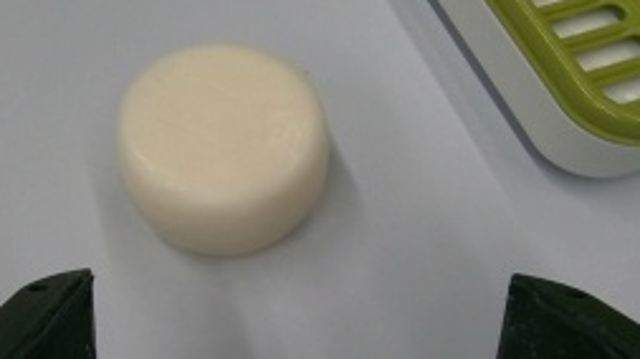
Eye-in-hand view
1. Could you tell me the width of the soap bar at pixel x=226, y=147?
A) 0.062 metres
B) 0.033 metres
A
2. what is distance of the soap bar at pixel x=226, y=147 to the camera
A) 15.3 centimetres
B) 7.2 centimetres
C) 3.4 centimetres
A
